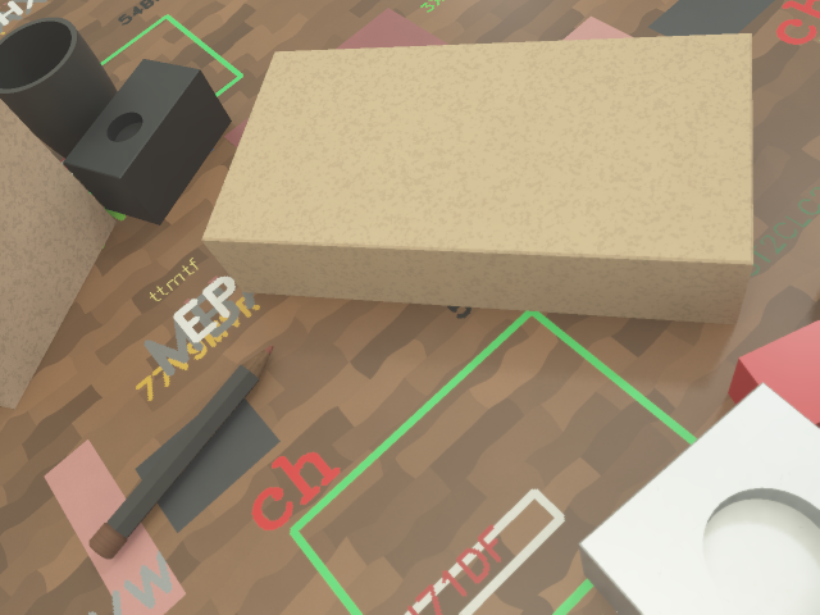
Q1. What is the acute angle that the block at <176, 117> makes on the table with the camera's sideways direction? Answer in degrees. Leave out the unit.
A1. 64

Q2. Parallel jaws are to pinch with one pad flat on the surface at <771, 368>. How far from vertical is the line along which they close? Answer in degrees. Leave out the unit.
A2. 0

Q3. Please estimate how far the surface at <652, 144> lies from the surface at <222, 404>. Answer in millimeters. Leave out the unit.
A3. 182

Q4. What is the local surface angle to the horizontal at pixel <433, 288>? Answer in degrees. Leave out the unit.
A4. 90

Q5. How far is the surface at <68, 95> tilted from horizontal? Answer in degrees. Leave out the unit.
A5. 88

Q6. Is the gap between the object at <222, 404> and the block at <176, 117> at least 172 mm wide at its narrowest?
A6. Nope

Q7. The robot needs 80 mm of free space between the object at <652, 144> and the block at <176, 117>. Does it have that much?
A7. Nope

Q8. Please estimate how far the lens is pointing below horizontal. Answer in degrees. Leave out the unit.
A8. 57

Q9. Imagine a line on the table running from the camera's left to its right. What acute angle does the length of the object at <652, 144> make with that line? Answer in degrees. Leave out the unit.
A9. 12

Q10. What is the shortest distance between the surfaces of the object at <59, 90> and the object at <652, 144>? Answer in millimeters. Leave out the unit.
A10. 86

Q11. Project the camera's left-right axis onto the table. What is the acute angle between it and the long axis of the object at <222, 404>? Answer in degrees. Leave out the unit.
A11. 52

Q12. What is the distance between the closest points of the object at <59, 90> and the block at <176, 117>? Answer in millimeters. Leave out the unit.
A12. 6

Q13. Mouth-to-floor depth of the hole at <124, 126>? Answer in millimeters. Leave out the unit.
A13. 7

